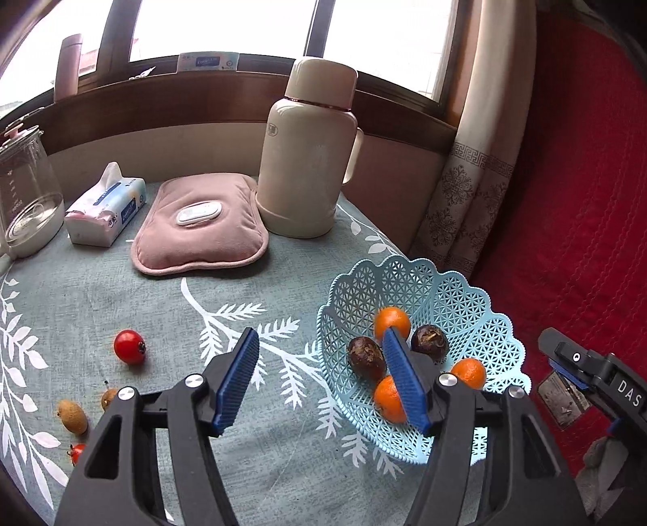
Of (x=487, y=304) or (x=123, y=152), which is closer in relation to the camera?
(x=487, y=304)

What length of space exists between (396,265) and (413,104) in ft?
2.432

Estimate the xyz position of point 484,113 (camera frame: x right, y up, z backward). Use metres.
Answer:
(0.515, 0.483, -0.545)

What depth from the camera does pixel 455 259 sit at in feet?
2.785

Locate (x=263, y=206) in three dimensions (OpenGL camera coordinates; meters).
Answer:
(-0.081, 0.085, -0.338)

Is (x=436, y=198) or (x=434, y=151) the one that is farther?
(x=436, y=198)

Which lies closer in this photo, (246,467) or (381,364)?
(246,467)

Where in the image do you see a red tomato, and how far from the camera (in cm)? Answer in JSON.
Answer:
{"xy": [130, 347], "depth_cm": 14.9}

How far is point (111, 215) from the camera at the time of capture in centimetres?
23.8

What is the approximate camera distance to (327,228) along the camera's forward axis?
37.1 centimetres

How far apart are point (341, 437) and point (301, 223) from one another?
0.266 m

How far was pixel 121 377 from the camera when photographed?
0.143 m

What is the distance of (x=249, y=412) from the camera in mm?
158

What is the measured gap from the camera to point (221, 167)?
48.2 cm

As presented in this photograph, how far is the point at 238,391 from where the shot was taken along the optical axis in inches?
3.24

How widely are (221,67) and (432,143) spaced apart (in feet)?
2.168

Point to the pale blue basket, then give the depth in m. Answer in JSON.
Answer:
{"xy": [477, 307], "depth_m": 0.242}

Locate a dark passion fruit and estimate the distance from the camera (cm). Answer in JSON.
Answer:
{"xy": [366, 358], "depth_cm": 18.2}

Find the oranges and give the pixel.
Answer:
(391, 321)

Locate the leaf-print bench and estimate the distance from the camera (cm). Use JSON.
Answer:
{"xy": [162, 291], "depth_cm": 21.7}

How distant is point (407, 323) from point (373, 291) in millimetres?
51

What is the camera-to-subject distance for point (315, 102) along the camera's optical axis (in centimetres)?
25.0
